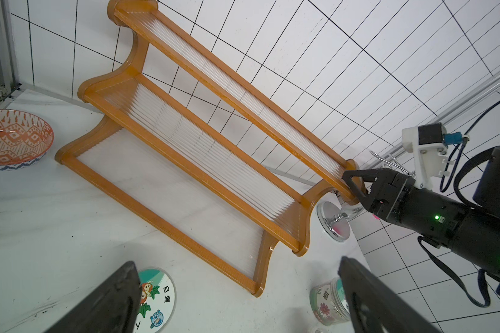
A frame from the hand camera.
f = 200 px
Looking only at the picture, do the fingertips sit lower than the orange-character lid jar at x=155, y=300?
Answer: No.
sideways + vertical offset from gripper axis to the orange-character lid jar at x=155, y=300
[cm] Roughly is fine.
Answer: Left 11 centimeters, down 22 centimeters.
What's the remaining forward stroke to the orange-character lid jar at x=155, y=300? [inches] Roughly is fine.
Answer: 4 inches.
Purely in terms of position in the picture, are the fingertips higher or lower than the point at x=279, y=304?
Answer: Higher.
